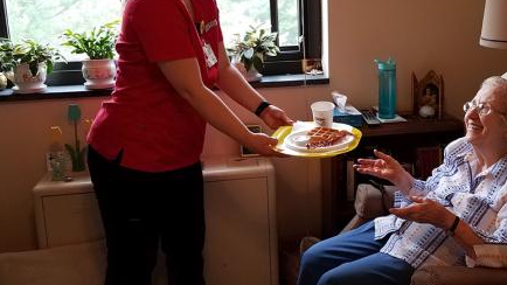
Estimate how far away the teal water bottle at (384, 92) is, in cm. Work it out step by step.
Endpoints: (385, 59), (388, 119)
True span: about 26.8 cm
Span in pixels = sqrt((388 - 385)^2 + (119 - 59)^2) = 60 px
Focal length: about 520 px
Distance = focal length * true span / span in pixels = 520 * 26.8 / 60 = 232.3 cm
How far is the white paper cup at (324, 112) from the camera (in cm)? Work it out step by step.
Endpoints: (322, 100), (322, 127)
True span: about 9.7 cm
Span in pixels = 127 - 100 = 27 px
Distance = focal length * true span / span in pixels = 520 * 9.7 / 27 = 186.8 cm
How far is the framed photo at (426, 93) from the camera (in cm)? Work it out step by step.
Endpoints: (429, 70), (429, 117)
True span: about 21.5 cm
Span in pixels = 117 - 70 = 47 px
Distance = focal length * true span / span in pixels = 520 * 21.5 / 47 = 237.9 cm
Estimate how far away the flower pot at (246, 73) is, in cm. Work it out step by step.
Endpoints: (237, 61), (257, 81)
True span: about 12.3 cm
Span in pixels = sqrt((257 - 237)^2 + (81 - 61)^2) = 28 px
Distance = focal length * true span / span in pixels = 520 * 12.3 / 28 = 228.4 cm
